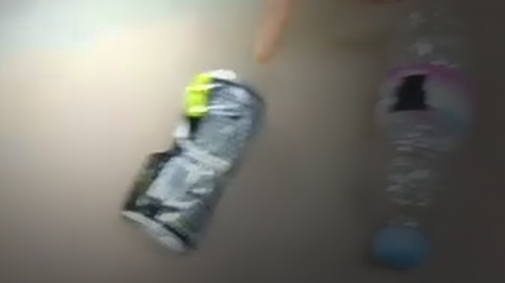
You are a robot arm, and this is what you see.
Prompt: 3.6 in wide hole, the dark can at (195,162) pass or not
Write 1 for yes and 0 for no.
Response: 1

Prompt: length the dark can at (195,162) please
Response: That's around 4.4 in.

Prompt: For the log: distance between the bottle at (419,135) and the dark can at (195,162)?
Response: Close to 5.3 in.

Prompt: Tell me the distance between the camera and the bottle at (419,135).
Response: The depth is 14.9 in.

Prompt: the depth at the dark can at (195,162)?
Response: Maybe 15.9 in.

